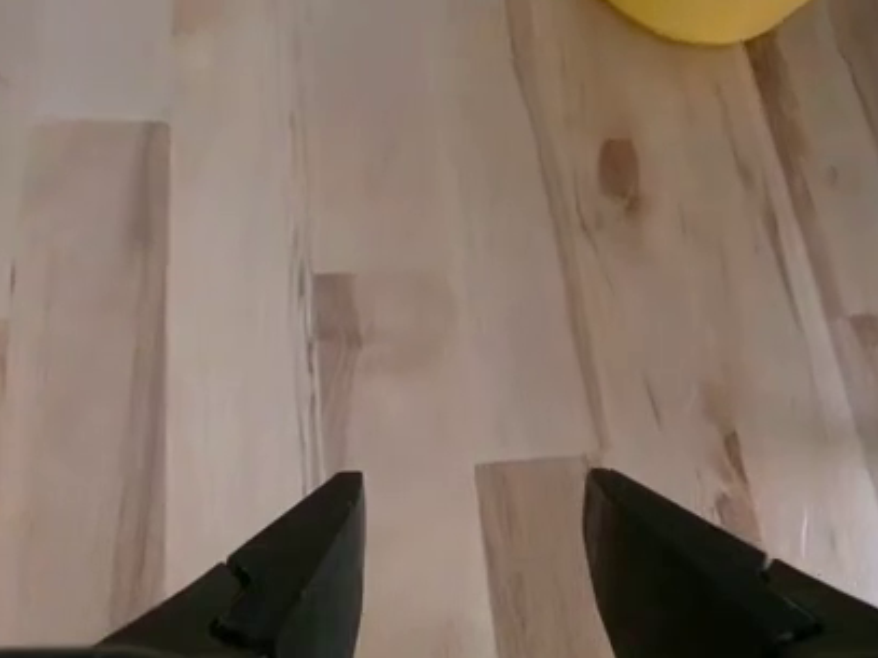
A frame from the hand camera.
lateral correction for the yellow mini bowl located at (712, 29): right
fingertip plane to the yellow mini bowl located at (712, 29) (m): 0.196
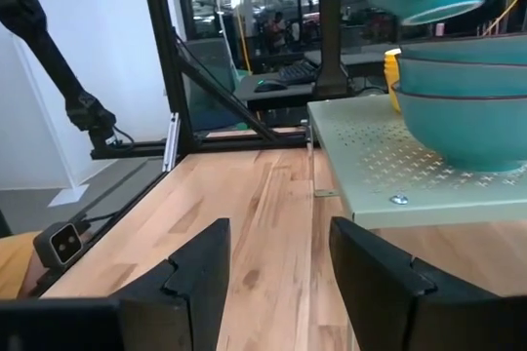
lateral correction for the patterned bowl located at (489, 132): right
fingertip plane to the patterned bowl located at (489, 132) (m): 0.075
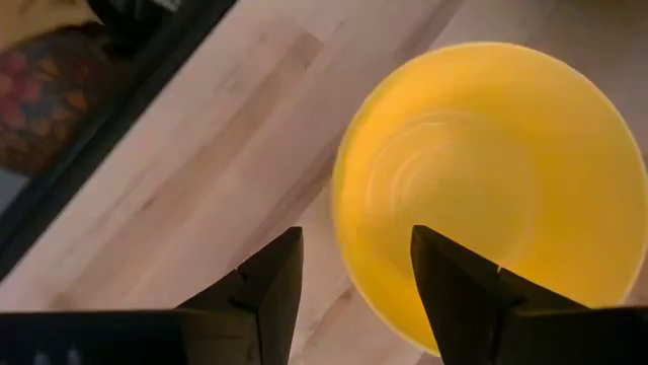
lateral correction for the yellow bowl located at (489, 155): right
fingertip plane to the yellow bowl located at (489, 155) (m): 0.062
